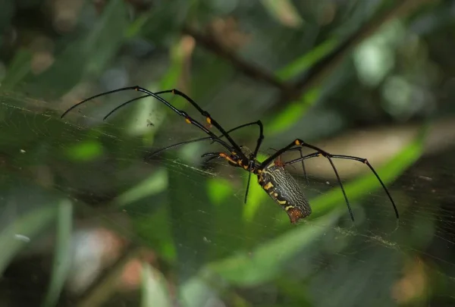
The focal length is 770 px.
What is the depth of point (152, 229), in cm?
33.0
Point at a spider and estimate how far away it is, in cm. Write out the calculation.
Location: (248, 161)
Endpoints: (95, 95), (398, 217)
Apparent size = √((398 - 95)² + (217 - 95)²) = 327 px
Real size ≈ 13.0 cm
Distance from the camera = focal length × real size / apparent size = 770 × 13.0 / 327 = 30.6 cm
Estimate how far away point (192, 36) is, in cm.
41.2
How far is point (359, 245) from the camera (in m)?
0.31
